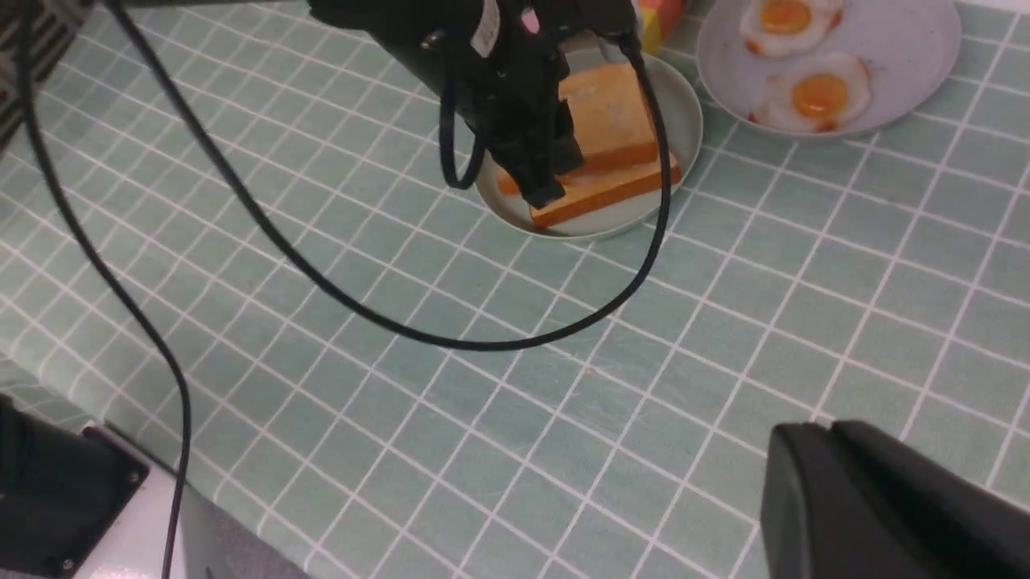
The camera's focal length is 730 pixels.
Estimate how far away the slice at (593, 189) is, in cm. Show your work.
Real span ~ 10.2 cm
Edge pixels: (530, 212), (660, 167)
Apparent span = sqrt((660 - 530)**2 + (212 - 167)**2) = 138 px
Distance = focal length * real span / apparent span = 730 * 10.2 / 138 = 54.0 cm
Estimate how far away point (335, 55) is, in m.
0.757
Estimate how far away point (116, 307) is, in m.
0.672
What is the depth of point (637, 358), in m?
0.502
